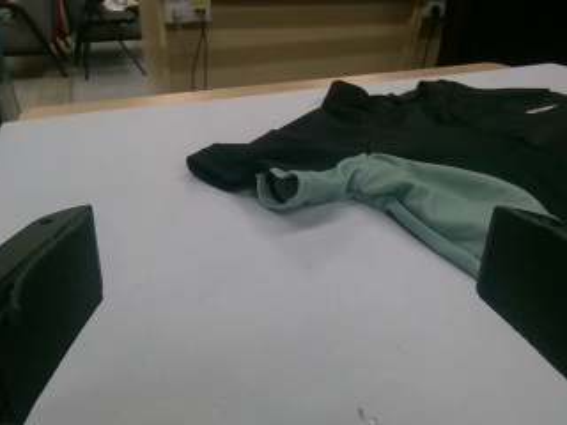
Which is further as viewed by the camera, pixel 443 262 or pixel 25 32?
pixel 25 32

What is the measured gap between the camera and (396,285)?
203 mm

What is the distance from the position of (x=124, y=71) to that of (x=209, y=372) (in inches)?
130.25

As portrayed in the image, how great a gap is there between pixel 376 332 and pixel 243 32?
5.181 feet

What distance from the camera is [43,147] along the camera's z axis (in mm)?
303

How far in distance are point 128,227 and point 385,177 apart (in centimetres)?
16.6

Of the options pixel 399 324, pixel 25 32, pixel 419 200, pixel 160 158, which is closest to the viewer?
pixel 399 324

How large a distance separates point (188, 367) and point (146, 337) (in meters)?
0.025

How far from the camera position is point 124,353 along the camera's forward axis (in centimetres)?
15.4

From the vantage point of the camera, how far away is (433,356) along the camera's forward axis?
168 millimetres

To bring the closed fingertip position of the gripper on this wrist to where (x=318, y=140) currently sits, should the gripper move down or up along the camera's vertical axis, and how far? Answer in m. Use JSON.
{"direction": "up", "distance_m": 0.070}

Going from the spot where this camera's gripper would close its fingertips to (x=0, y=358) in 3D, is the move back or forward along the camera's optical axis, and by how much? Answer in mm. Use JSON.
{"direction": "back", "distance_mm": 60}

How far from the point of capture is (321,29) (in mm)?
1655

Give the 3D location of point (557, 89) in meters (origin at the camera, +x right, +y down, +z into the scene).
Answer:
(0.362, -0.164, 0.544)

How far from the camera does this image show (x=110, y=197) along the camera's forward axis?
25.0 centimetres

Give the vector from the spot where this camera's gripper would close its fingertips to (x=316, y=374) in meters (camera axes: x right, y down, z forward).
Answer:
(0.013, 0.059, 0.043)

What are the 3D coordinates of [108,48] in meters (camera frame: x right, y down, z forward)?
(-1.707, -1.607, 3.587)

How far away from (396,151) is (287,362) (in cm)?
19.3

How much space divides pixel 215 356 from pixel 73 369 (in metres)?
0.057

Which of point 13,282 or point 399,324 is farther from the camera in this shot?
point 399,324

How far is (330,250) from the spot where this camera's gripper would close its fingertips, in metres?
0.114

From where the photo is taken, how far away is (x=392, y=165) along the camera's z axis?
0.277 metres

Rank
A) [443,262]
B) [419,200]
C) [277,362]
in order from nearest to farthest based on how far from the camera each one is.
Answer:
[277,362] → [443,262] → [419,200]

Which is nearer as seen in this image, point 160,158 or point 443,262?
point 443,262

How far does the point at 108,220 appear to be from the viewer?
229 mm

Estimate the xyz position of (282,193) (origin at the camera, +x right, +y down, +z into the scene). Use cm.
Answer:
(-0.1, -1.2, 24.2)

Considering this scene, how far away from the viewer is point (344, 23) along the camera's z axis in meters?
1.681
